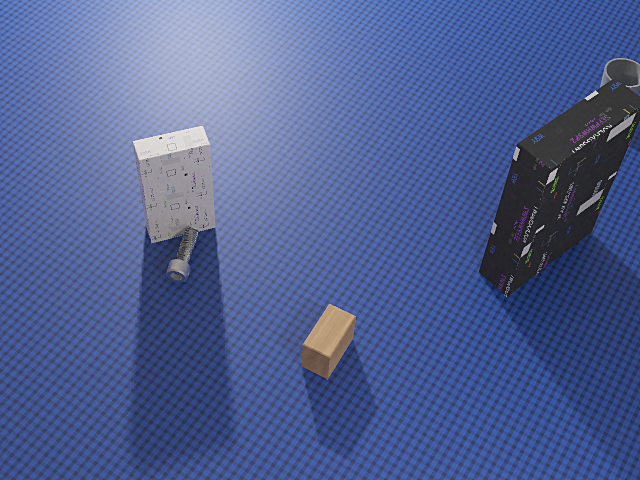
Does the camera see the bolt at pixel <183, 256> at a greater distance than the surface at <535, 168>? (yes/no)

yes

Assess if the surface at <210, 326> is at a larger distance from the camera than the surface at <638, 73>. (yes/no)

no

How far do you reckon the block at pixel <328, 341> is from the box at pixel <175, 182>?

30 centimetres

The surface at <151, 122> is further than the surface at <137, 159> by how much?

27 centimetres

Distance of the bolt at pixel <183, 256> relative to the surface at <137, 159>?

16 centimetres

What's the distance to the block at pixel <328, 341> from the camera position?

127 centimetres

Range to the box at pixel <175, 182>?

134 centimetres

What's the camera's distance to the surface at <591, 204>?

138 centimetres

